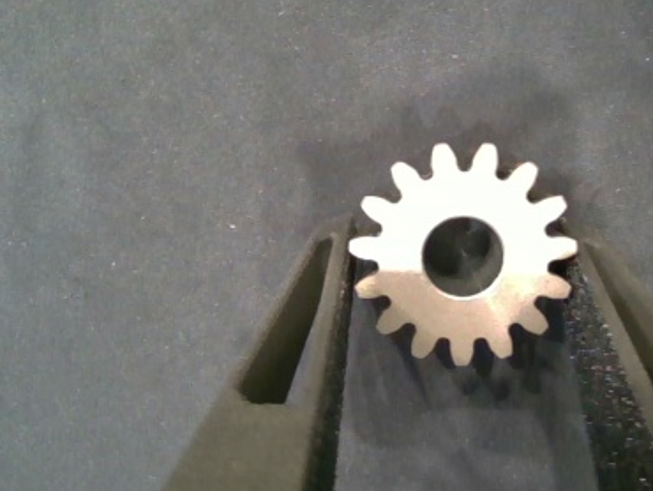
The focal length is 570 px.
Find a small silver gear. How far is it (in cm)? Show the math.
Location: (459, 317)
Edge pixels: (352, 254), (574, 254)
Span in pixels = 574 − 352 = 222 px
Actual span ≈ 4.3 cm
Distance from the camera = focal length × actual span ÷ span in pixels = 570 × 4.3 ÷ 222 = 11.0 cm
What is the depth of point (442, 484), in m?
0.142
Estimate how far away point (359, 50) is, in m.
0.124
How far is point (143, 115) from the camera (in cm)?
12.7
